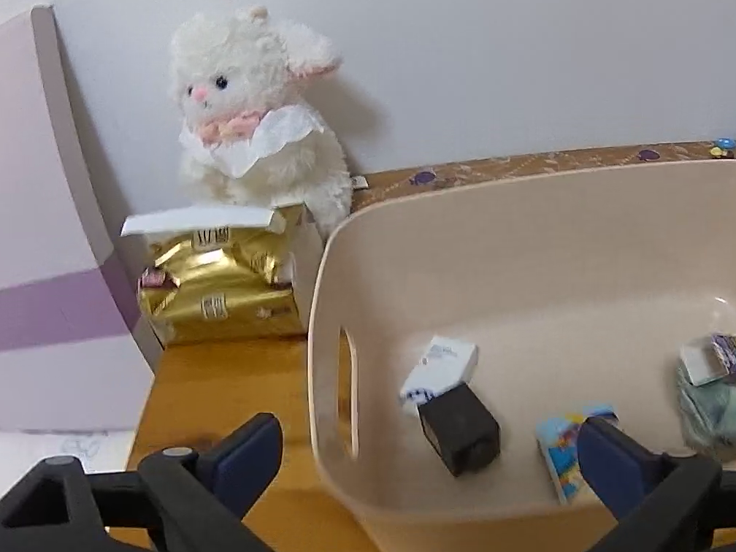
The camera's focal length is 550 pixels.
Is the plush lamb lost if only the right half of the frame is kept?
Yes

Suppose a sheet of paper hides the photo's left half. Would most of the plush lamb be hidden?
Yes

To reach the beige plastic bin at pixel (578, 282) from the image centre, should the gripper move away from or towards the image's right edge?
Towards

